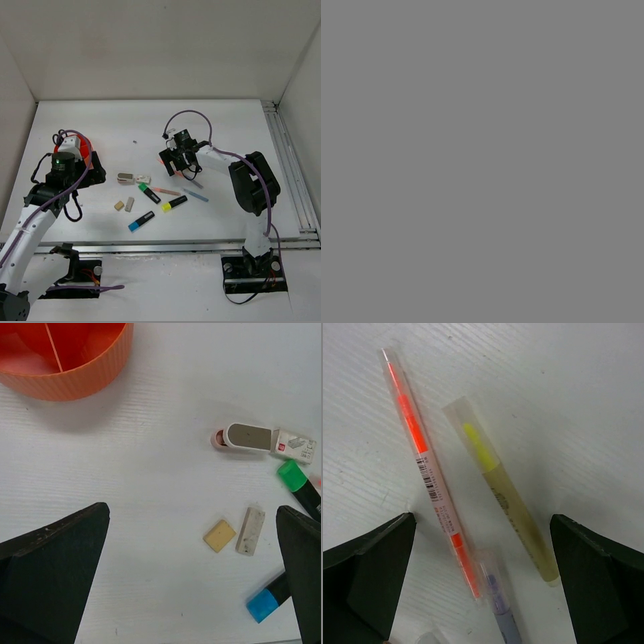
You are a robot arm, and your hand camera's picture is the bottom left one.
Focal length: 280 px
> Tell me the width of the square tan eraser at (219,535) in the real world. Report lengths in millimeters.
approx. 33 mm
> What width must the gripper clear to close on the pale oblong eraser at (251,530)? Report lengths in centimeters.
approx. 2.3 cm
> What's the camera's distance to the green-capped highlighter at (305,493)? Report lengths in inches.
approx. 13.4 in
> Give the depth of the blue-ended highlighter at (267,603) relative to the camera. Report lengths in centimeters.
approx. 32.3 cm
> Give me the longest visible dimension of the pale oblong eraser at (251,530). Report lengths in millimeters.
approx. 55 mm
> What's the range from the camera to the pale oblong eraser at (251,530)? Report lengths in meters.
approx. 0.325 m
